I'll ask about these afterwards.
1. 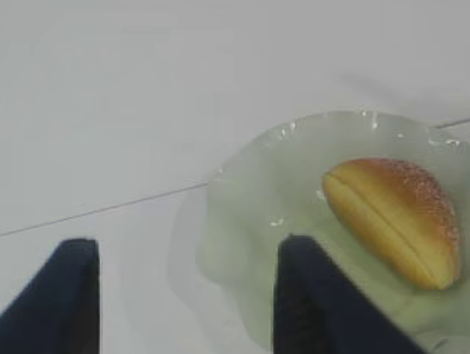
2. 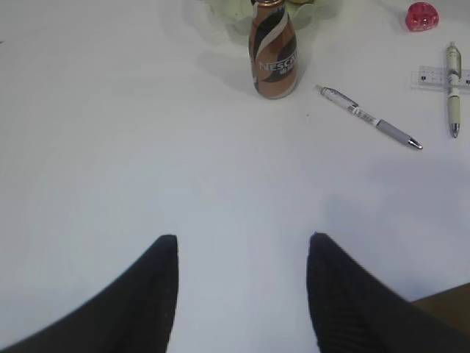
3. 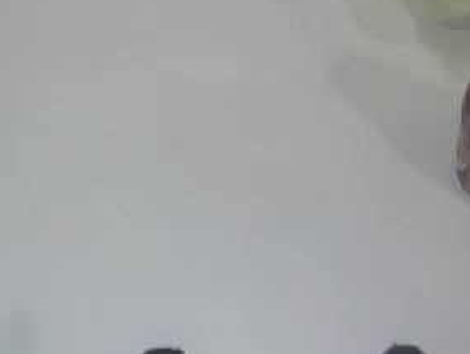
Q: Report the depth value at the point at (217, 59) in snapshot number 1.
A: 745 mm.
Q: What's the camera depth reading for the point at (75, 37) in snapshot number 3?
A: 582 mm.
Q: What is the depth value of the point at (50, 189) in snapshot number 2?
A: 458 mm.
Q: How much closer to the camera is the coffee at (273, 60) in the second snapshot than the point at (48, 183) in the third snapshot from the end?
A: 252 mm.
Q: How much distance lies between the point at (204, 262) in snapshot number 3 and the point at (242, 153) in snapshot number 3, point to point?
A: 76 mm.
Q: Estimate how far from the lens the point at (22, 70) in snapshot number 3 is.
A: 578 mm.
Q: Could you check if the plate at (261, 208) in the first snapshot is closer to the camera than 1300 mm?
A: Yes.
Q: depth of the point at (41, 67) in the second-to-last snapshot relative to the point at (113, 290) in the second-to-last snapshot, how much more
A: 490 mm.
